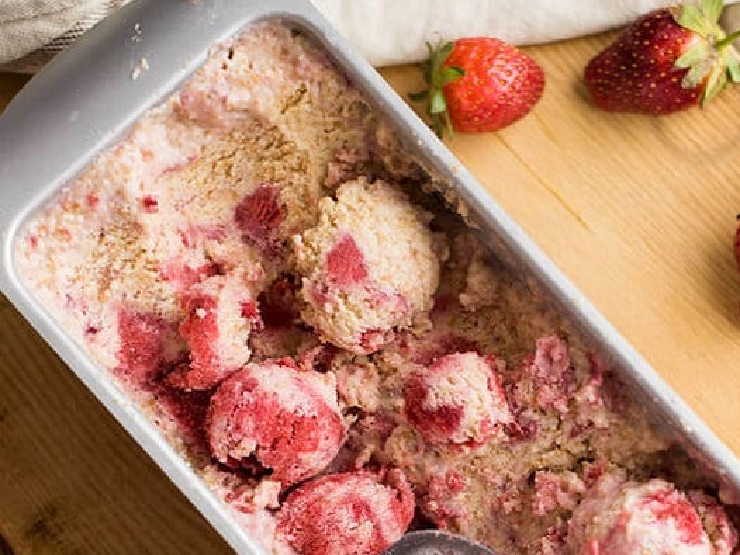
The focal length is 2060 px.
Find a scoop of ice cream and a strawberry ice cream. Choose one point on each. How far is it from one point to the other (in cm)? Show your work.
Scoop of ice cream: pixel (366, 266), depth ≈ 58.7 cm
Strawberry ice cream: pixel (387, 385), depth ≈ 60.8 cm
Gap across the image ≈ 3.3 cm
Depth gap = 60.8 - 58.7 = 2.1 cm
Straight-line distance = sqrt(gap across the image^2 + depth gap^2) = sqrt(3.3^2 + 2.1^2) = 3.9 cm
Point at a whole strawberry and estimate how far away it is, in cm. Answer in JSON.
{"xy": [668, 59], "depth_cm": 62.3}
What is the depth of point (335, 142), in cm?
59.7
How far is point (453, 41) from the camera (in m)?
0.635
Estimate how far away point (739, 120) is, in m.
0.645
